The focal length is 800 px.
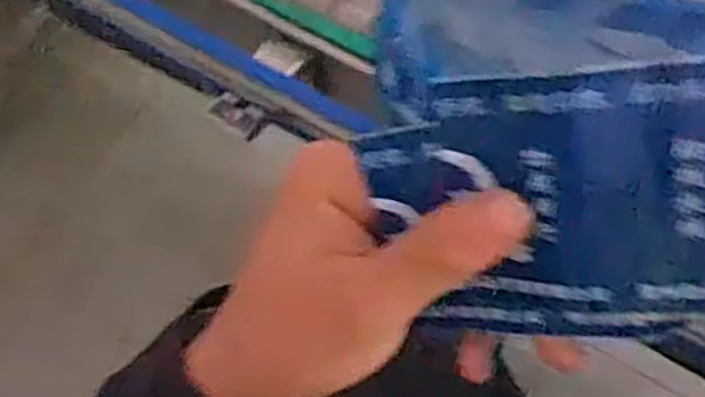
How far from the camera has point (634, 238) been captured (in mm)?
218

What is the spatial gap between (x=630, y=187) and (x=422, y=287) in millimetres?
65

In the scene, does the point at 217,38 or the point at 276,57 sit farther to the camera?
the point at 217,38

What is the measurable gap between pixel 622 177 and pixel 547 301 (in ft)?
0.15

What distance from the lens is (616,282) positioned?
0.23m

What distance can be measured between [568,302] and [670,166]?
0.05m

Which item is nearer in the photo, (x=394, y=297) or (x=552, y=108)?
(x=552, y=108)

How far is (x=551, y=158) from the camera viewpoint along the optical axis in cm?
21.3

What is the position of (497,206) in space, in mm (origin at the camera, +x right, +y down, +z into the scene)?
(41, 2, 223)

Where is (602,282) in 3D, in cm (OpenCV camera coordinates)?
(7.1, 2.4, 22.6)

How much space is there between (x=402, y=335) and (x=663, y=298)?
7.5cm

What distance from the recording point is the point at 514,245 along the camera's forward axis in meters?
0.23

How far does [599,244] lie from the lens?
221 millimetres

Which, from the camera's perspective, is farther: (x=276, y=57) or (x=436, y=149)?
(x=276, y=57)

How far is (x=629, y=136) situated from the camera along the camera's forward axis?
204 millimetres

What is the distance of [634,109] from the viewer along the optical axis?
200mm

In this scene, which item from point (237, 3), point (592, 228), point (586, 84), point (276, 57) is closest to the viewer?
point (586, 84)

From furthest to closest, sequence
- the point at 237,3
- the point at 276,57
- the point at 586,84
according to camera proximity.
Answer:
the point at 237,3, the point at 276,57, the point at 586,84

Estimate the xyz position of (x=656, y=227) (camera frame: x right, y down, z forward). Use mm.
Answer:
(81, 8, 214)

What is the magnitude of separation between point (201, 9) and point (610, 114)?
2.011 feet

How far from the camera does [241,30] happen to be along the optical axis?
2.523 feet

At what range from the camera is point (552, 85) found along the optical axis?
7.92 inches
